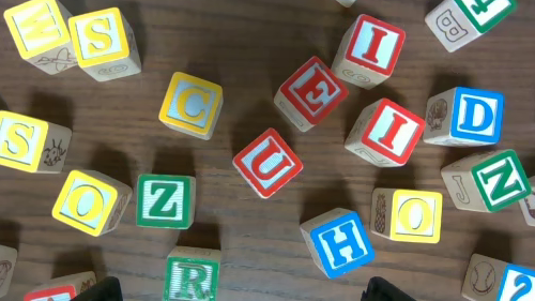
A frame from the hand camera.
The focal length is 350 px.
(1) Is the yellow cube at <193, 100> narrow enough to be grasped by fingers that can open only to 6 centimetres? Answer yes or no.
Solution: Yes
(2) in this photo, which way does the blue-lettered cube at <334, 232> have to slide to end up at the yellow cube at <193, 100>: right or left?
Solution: Left
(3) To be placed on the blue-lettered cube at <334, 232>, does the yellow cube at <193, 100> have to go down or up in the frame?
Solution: Down
